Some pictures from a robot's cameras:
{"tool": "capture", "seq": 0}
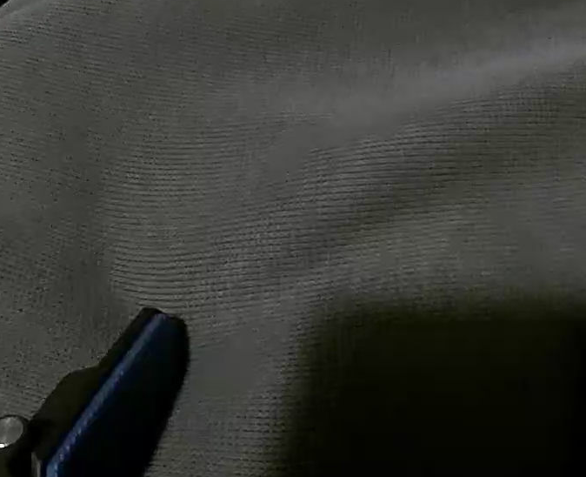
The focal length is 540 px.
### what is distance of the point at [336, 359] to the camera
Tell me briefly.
Estimated at 10.2 cm.

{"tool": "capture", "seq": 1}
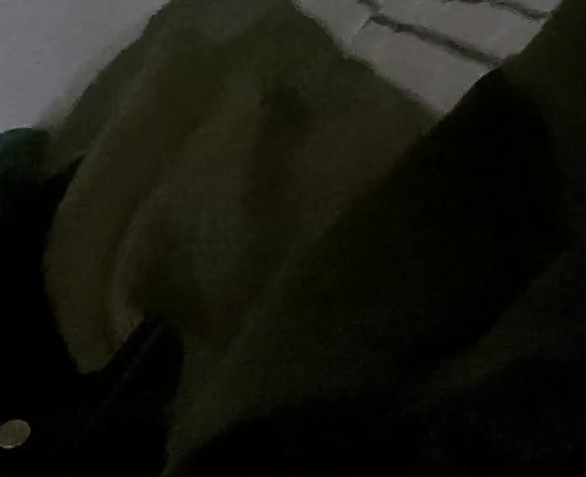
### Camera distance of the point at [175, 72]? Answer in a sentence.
It's roughly 43.2 cm from the lens.

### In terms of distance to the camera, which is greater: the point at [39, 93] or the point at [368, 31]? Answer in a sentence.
The point at [39, 93] is the more distant one.

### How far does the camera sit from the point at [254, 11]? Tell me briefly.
Close to 55.3 cm.

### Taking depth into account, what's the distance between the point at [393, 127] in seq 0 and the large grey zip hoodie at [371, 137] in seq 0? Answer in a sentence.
The distance is about 0.6 cm.

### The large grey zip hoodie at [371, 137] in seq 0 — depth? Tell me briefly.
Estimated at 11.5 cm.

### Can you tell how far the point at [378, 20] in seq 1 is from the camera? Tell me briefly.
Roughly 40.3 cm from the viewpoint.

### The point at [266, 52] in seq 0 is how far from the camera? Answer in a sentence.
That's 13.1 cm.

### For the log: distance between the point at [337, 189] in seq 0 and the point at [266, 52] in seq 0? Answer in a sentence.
My estimate is 4.4 cm.

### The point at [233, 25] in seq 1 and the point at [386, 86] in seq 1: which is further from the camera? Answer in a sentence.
I think the point at [233, 25] in seq 1.

